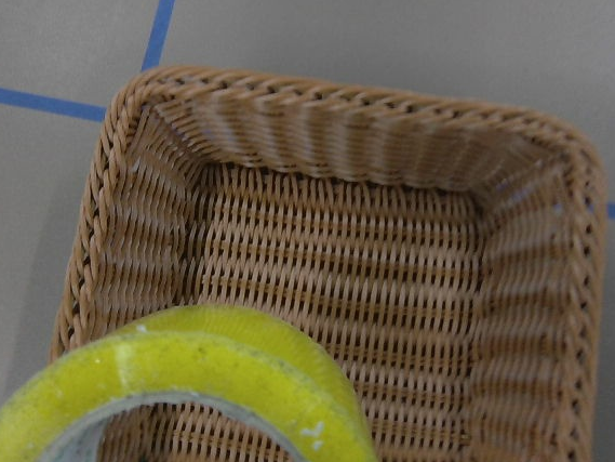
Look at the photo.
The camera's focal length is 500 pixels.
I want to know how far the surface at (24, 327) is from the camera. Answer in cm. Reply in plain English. The depth at the surface at (24, 327) is 30 cm.
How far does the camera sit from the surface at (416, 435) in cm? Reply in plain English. Along the camera's viewing axis, the surface at (416, 435) is 27 cm out.
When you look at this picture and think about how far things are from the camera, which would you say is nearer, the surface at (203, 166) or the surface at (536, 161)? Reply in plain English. Looking at the surface at (203, 166) and the surface at (536, 161), the camera sits closer to the surface at (536, 161).
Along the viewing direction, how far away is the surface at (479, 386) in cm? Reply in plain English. The distance from the camera to the surface at (479, 386) is 27 cm.
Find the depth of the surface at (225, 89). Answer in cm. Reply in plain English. The estimated depth of the surface at (225, 89) from the camera is 25 cm.
